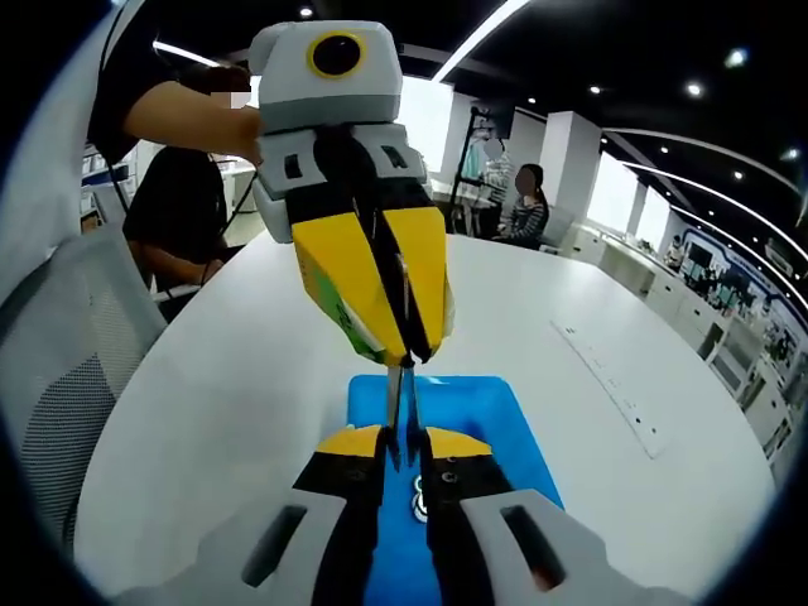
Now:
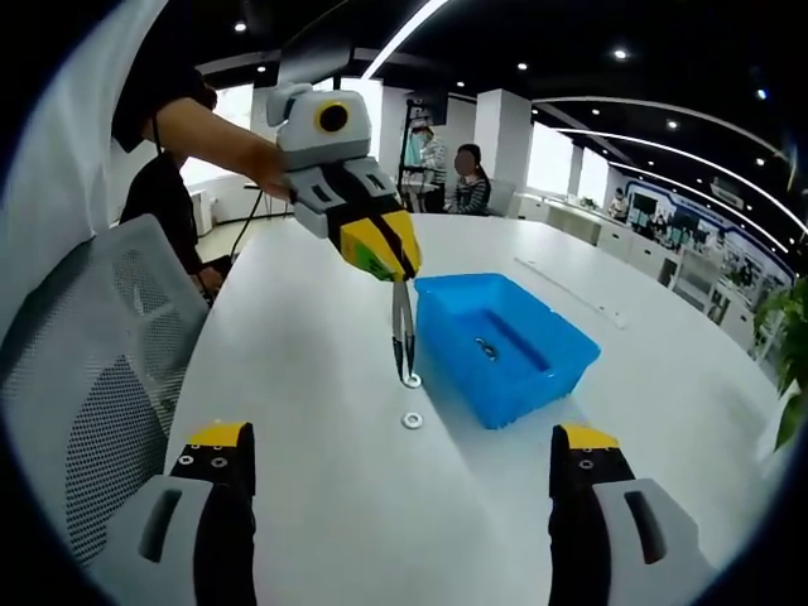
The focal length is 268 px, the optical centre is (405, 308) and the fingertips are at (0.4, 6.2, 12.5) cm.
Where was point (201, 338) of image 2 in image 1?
[136, 375]
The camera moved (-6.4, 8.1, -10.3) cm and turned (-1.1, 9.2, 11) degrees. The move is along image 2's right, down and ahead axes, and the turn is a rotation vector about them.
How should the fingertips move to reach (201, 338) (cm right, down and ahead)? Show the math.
Same point in image 1: (136, 375)
Lens distortion: too large to triangulate
Estimated depth: about 23.1 cm
Right of the camera: about -22.5 cm
Down from the camera: about 3.4 cm
Offset = (right, down, depth) - fingertips = (-22.5, 3.4, 23.1) - (0.4, 6.2, 12.5) = (-22.9, -2.8, 10.6) cm
Between the fingers? no
